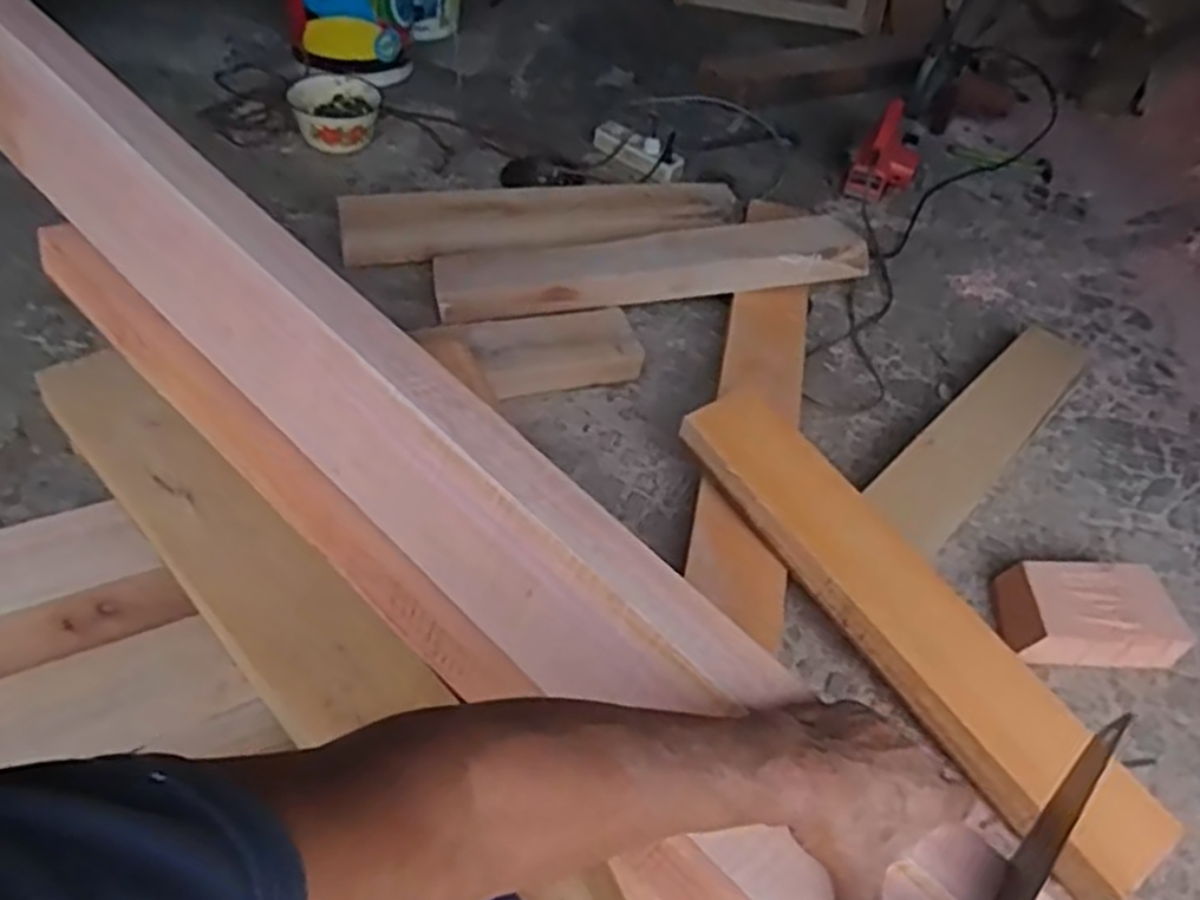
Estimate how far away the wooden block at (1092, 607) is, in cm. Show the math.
Endpoints: (996, 625), (1191, 630)
Real size ≈ 24.9 cm
Size in the image = √((1191 - 996)² + (630 - 625)²) = 195 px
Focal length ≈ 870 px
Depth = focal length × real size / size in the image = 870 × 24.9 / 195 = 111.1 cm
